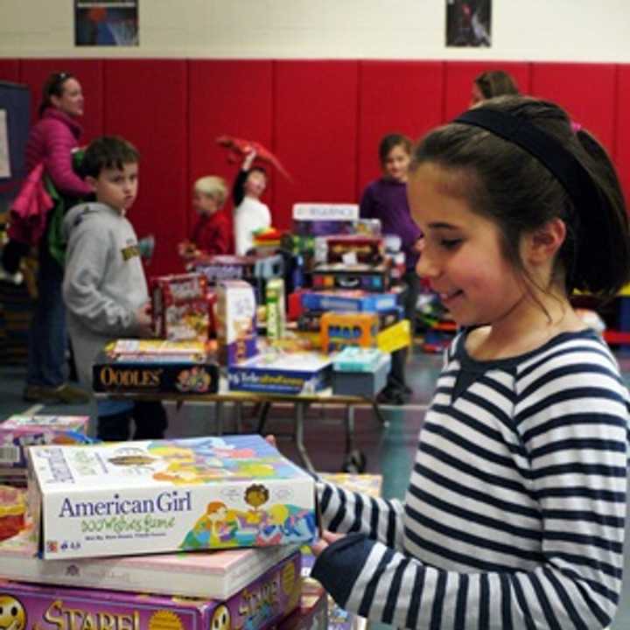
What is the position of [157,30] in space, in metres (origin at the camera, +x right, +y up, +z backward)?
(-1.21, 2.18, -9.23)

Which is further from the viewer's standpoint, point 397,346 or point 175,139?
point 175,139

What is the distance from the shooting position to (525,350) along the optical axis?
139 cm

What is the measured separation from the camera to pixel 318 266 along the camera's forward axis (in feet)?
16.1

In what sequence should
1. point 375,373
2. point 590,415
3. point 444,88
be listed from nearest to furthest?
point 590,415
point 375,373
point 444,88

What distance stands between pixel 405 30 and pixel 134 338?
18.3ft

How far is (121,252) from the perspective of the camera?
4324mm

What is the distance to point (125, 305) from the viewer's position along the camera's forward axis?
431 centimetres

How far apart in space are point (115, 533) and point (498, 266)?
53 centimetres

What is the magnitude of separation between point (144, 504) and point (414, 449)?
4.07 meters

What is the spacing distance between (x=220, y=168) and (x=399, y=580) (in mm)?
7978

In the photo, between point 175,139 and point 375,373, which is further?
point 175,139

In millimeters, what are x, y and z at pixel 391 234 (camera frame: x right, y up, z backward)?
(426, 450, -6703)

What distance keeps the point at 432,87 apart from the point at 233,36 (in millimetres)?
1580

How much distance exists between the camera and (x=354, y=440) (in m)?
5.64

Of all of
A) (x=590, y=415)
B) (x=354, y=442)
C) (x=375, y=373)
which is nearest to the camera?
(x=590, y=415)

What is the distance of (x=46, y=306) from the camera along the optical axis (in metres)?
6.41

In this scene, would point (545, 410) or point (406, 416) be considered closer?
point (545, 410)

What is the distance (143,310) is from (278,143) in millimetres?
5124

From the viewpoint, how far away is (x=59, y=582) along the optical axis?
139 cm

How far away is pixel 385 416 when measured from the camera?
6.19 m

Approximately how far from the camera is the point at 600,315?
873 centimetres

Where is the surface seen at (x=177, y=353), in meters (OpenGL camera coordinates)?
(-0.43, -0.12, -3.73)
